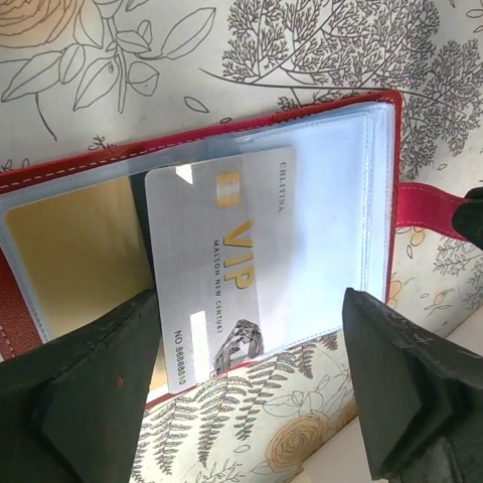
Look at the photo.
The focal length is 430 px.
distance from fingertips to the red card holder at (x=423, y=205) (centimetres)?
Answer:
approx. 8.7 cm
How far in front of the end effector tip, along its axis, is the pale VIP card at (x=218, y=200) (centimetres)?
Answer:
approx. 2.3 cm
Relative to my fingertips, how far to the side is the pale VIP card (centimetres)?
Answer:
1.2 cm to the left
